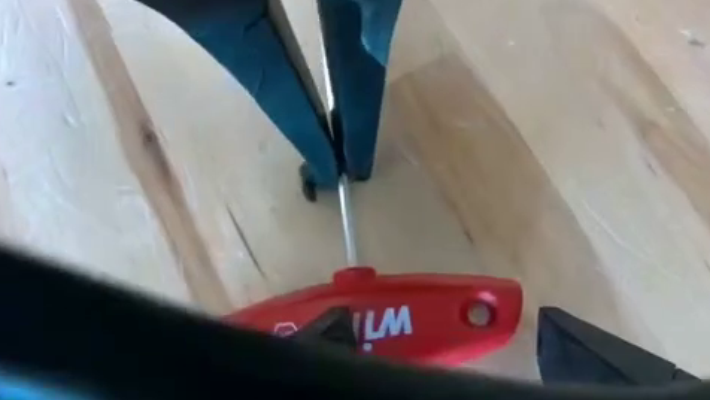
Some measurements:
Prompt: In the image from the wrist camera, what shift lines the gripper up on the red handle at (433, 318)? Reply in plain English.
Response: That's 0.003 metres to the left and 0.001 metres up.

Prompt: What is the distance between the camera and the red handle? Reply in plain English.
Response: 0.112 metres, roughly.

